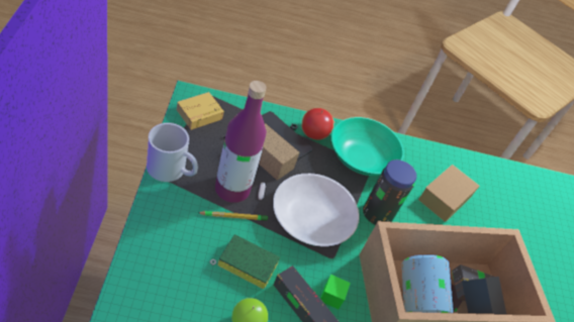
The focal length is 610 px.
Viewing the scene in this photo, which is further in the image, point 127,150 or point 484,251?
point 127,150

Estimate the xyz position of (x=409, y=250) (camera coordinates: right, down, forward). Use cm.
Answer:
(24.9, 18.3, 124.3)

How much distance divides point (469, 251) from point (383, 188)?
226mm

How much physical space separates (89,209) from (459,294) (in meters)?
1.007

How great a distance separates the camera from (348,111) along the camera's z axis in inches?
97.19

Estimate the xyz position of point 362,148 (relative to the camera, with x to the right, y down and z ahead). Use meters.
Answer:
(0.180, -0.029, 1.455)

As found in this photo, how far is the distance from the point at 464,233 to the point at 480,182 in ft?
1.005

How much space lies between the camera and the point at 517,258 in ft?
3.981

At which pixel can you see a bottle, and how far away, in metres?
[243,147], 1.144 metres

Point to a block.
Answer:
(335, 292)

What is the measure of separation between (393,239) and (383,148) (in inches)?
12.36

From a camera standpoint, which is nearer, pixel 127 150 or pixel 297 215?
pixel 297 215

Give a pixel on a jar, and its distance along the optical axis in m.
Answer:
(426, 285), 1.122 m

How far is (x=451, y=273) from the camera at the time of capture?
50.36 inches

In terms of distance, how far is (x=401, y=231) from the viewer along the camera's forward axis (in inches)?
46.60

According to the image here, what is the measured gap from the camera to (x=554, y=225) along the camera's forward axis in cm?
143.7

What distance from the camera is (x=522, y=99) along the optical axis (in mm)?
2000

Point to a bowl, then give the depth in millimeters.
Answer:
(366,145), 1464 millimeters

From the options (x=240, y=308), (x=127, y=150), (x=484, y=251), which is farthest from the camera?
(x=127, y=150)

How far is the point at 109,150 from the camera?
207.4 centimetres

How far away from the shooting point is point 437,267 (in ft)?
3.727
